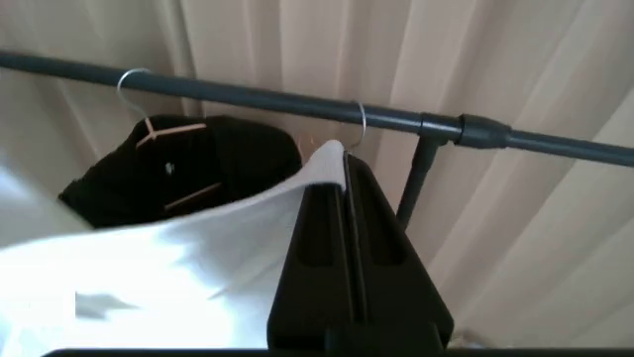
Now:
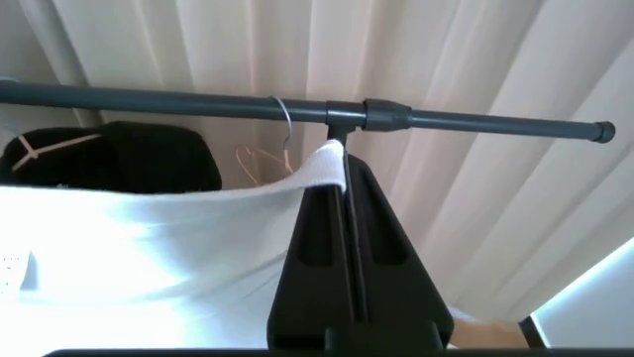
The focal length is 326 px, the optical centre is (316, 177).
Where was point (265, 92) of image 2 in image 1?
[348, 96]
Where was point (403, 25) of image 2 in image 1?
[503, 40]
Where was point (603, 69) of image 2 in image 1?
out of view
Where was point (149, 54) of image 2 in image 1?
[249, 53]
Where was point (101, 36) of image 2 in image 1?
[211, 35]
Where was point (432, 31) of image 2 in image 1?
[535, 47]
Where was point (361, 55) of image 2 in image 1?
[452, 67]
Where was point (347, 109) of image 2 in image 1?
[442, 122]
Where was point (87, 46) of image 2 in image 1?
[198, 43]
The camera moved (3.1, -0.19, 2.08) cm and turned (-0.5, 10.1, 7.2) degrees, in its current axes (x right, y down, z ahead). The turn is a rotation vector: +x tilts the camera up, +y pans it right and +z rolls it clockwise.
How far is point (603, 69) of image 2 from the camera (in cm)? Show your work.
Match in image 1: out of view, so can't triangulate
Depth ≈ 56.9 cm
